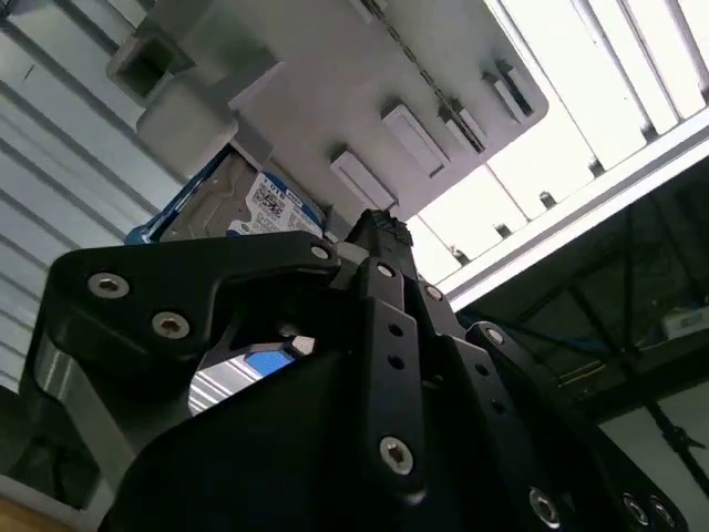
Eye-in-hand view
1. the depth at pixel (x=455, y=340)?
10.0 cm.
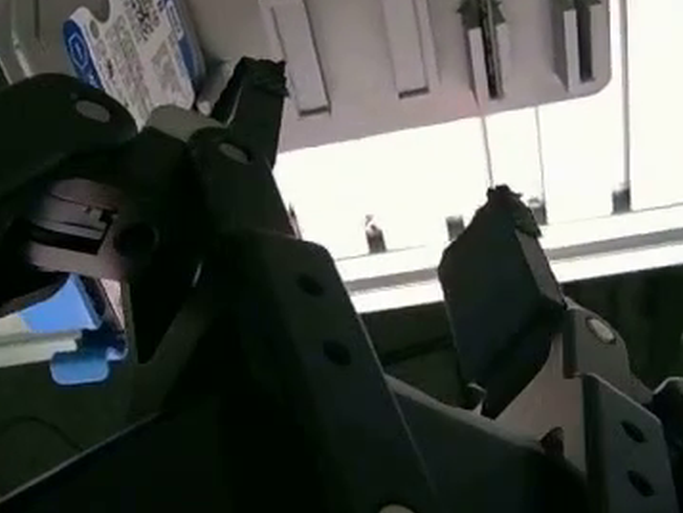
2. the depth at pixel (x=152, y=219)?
10.3 cm.
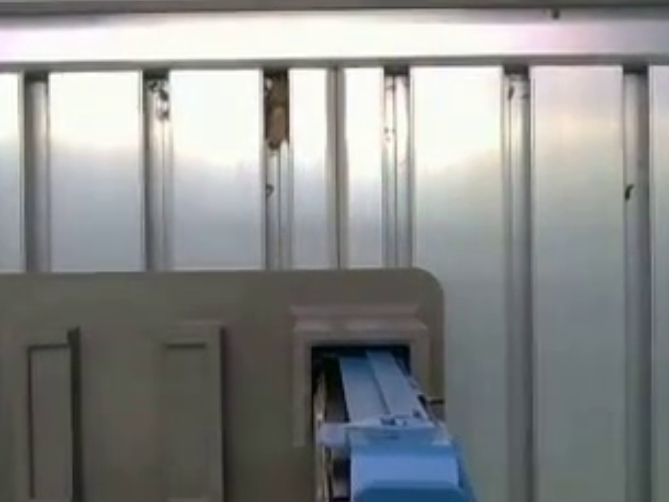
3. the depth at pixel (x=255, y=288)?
28.1 cm.
